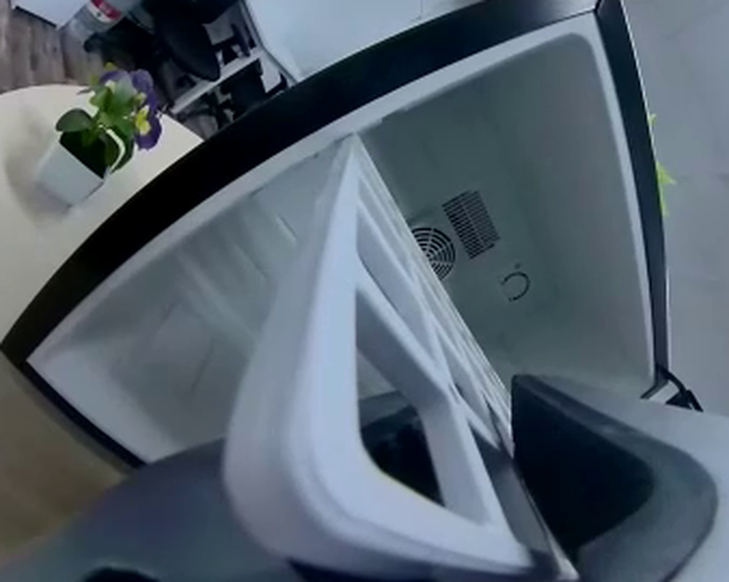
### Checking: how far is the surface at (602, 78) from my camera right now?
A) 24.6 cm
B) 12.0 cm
B) 12.0 cm

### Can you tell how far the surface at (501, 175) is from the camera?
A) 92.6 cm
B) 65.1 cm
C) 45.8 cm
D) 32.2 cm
D) 32.2 cm

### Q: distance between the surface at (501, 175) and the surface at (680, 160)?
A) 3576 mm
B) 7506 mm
A) 3576 mm

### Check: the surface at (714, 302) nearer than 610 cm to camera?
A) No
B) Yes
B) Yes

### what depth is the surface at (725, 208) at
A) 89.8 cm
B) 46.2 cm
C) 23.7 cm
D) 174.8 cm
D) 174.8 cm

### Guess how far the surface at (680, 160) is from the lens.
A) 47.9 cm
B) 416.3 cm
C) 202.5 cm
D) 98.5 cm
C) 202.5 cm

